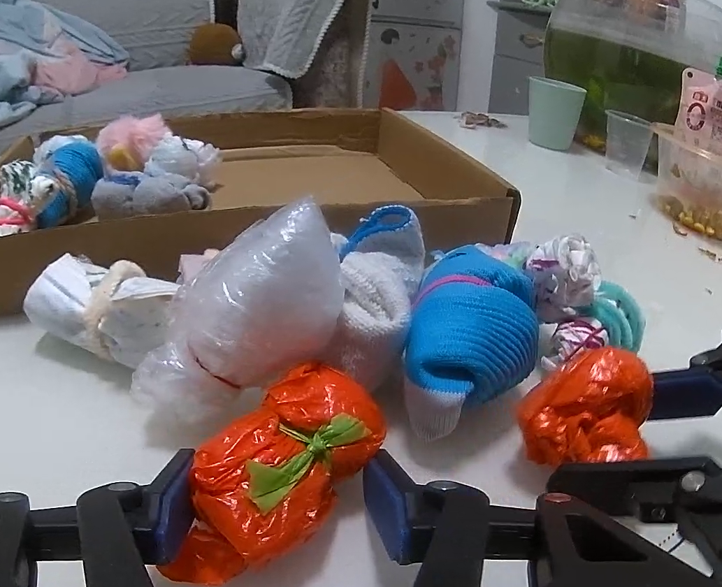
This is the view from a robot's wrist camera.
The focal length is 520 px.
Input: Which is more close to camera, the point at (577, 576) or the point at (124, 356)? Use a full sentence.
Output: For the point at (577, 576) versus the point at (124, 356), closer to the camera is the point at (577, 576).
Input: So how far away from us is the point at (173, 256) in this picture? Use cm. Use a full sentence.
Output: As far as I can tell, the point at (173, 256) is 23.6cm from the camera.
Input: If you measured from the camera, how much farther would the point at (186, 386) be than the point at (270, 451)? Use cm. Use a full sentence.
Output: In this image, the point at (186, 386) is behind the point at (270, 451) by roughly 2.8cm.
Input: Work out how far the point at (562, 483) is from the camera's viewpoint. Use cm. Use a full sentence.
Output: The point at (562, 483) is at a depth of 14.2cm.
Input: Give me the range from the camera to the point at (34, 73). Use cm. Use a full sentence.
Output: The point at (34, 73) appears at a camera distance of 111.5cm.
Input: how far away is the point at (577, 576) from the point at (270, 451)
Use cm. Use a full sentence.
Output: The real-world distance between the point at (270, 451) and the point at (577, 576) is approximately 8.9cm.
